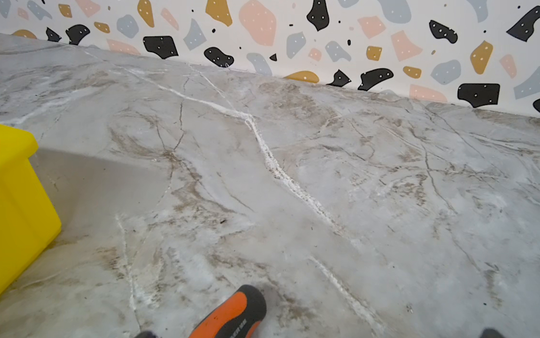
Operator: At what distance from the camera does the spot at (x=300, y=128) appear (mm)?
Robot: 367 mm from the camera.
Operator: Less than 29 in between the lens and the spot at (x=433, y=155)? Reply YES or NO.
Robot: YES
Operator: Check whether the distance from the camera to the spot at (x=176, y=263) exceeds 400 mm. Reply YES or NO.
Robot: NO
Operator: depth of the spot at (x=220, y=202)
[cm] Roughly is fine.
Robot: Looks like 29 cm.
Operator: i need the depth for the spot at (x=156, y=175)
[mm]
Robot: Its depth is about 316 mm.
